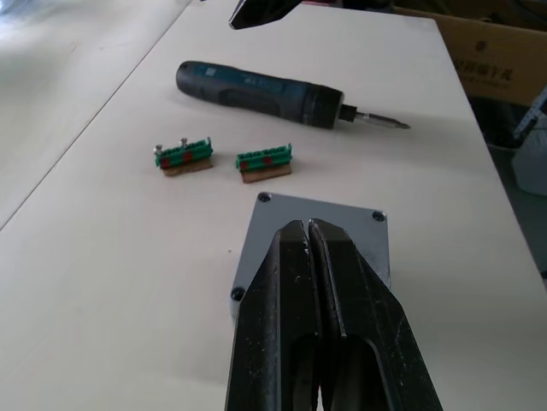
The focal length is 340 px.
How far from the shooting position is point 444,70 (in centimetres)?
43.7

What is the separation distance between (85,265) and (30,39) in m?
0.392

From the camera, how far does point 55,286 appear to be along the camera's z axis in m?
0.224

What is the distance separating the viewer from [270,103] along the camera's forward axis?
33.0 centimetres

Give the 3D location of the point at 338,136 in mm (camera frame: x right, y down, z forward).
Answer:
(64, -68, 337)

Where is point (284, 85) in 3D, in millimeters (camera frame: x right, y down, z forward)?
(9, -115, 325)

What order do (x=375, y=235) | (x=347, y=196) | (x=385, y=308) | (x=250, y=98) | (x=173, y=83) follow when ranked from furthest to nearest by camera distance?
(x=173, y=83)
(x=250, y=98)
(x=347, y=196)
(x=375, y=235)
(x=385, y=308)

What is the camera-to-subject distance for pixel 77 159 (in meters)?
0.304

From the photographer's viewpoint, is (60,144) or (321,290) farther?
(60,144)

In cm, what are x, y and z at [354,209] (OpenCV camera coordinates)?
(4.6, 0.3, 19.7)

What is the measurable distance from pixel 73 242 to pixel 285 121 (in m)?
0.223

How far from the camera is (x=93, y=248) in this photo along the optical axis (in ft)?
0.800

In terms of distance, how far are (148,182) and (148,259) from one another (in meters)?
0.078

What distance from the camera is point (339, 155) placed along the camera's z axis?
31.9cm

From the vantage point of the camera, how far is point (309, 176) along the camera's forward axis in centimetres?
29.9

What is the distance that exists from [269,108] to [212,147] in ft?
0.230

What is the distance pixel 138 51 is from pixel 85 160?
0.208 meters

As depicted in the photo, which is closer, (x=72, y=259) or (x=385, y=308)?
(x=385, y=308)

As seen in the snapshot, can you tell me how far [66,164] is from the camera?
0.300 m

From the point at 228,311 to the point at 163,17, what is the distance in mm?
476

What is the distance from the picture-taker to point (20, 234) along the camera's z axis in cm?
25.1

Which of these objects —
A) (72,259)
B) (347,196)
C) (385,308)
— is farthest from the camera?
(347,196)

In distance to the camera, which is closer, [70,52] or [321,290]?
[321,290]
